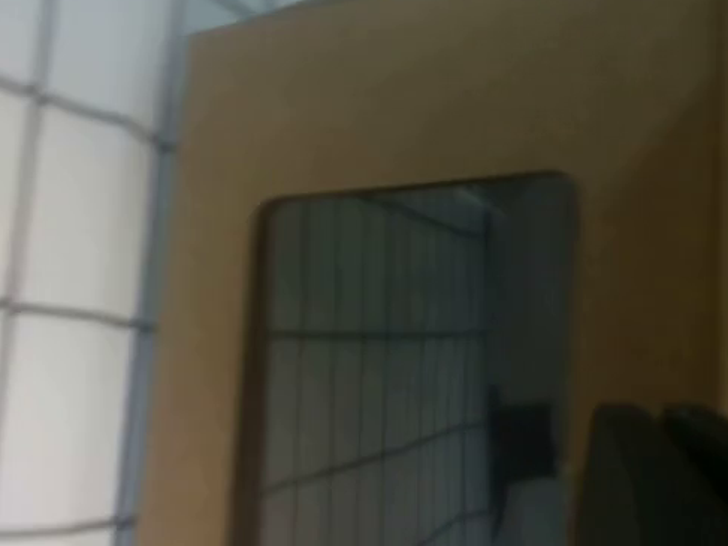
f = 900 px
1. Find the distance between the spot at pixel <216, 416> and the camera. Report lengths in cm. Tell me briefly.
The depth is 21.6 cm.
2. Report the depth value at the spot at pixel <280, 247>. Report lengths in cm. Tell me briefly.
It's 21.8 cm away.
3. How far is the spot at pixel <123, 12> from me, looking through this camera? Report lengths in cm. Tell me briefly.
About 24.7 cm.
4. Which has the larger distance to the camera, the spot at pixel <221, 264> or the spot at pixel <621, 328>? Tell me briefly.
The spot at pixel <221, 264> sits farther back.
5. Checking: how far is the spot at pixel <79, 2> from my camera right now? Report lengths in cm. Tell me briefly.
About 23.4 cm.
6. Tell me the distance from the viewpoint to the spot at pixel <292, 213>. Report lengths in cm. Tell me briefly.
The camera is 21.8 cm from the spot at pixel <292, 213>.
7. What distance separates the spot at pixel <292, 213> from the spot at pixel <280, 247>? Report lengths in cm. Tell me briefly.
Just about 0.9 cm.
